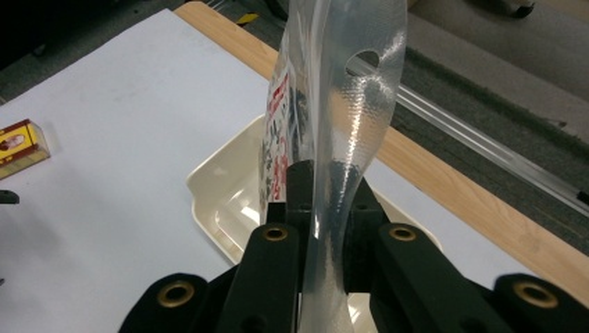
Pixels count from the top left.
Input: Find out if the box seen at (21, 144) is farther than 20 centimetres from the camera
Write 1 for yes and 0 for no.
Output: 1
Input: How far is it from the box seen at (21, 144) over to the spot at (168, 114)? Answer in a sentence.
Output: A string stretched from the box seen at (21, 144) to the spot at (168, 114) would measure 19.1 centimetres.
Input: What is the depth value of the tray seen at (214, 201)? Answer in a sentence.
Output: The distance between the lens and the tray seen at (214, 201) is 36.1 centimetres.
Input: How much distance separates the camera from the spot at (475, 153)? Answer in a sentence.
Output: The range from the camera to the spot at (475, 153) is 109.7 centimetres.
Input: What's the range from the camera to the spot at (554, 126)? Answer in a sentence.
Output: The distance between the lens and the spot at (554, 126) is 113.4 centimetres.
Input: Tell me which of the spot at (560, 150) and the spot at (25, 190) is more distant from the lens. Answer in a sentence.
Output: Of the spot at (560, 150) and the spot at (25, 190), the more distant from the viewpoint is the spot at (560, 150).
